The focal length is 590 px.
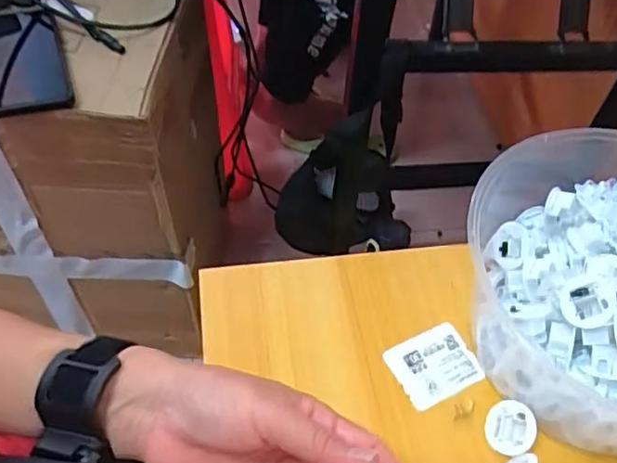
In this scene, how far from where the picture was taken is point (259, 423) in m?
0.28

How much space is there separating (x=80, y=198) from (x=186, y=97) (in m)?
0.19

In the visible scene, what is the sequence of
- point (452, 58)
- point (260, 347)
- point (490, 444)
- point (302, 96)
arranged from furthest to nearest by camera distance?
point (302, 96), point (452, 58), point (260, 347), point (490, 444)

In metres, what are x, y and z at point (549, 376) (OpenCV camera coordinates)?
(0.149, 0.089, 0.344)

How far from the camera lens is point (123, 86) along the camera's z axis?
598 millimetres

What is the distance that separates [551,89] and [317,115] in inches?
19.78

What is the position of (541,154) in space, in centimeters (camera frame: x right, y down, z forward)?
(16.7, -5.5, 40.6)

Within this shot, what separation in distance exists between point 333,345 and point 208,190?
58.8cm

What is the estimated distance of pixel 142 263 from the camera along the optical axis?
0.76 metres

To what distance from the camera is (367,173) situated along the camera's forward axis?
811 millimetres

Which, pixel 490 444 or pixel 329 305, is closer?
pixel 490 444

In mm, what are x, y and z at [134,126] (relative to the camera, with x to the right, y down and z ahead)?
(-160, -97, 575)

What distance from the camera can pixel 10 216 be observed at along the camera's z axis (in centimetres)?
68.9

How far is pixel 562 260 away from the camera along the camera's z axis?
0.39m

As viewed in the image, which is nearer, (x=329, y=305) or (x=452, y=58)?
(x=329, y=305)

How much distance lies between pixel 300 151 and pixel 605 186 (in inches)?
34.64

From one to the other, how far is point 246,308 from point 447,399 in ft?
0.51

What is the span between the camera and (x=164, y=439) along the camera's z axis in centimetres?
29.7

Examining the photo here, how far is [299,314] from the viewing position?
0.42 metres

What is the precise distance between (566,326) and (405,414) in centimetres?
12.0

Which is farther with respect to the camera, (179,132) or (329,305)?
(179,132)

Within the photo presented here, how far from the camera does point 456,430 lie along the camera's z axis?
1.184 ft

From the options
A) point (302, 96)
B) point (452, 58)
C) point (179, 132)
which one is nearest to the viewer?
point (452, 58)
